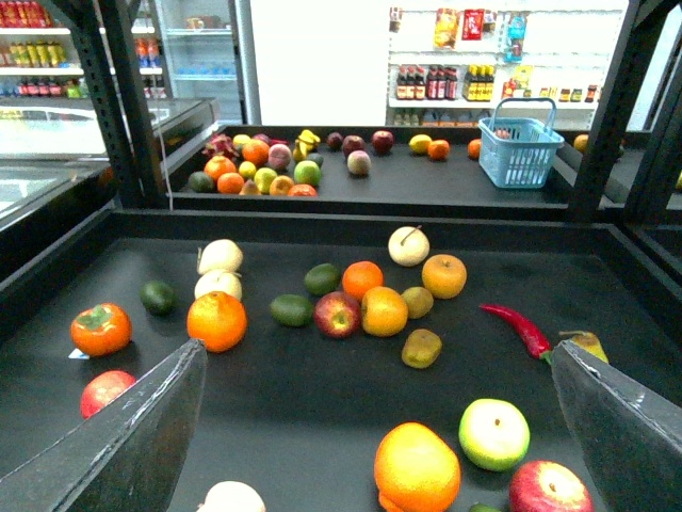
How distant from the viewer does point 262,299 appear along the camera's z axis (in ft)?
2.834

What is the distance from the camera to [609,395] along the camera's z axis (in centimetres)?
8.1

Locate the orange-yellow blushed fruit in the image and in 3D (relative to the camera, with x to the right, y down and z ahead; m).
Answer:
(384, 310), at (0.073, 0.085, 0.725)

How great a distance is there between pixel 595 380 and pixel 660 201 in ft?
3.889

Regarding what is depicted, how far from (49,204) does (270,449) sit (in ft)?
2.606

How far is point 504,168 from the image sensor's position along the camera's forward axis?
1.539 m

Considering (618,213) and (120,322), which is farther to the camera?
(618,213)

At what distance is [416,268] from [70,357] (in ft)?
2.302

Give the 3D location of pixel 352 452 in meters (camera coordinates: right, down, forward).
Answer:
(0.014, 0.254, 0.559)

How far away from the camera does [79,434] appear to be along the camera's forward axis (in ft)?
0.220

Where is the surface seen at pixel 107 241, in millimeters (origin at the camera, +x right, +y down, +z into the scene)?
(-578, -48, 1039)

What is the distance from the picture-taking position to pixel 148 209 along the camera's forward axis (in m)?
1.078

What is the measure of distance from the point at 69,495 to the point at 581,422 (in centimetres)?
9.6

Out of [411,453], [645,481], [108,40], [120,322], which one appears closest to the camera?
[645,481]

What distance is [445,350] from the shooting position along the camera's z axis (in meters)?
0.731

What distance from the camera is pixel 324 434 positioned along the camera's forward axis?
0.584 meters

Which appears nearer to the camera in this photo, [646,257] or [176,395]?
[176,395]

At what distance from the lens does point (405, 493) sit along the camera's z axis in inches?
17.68
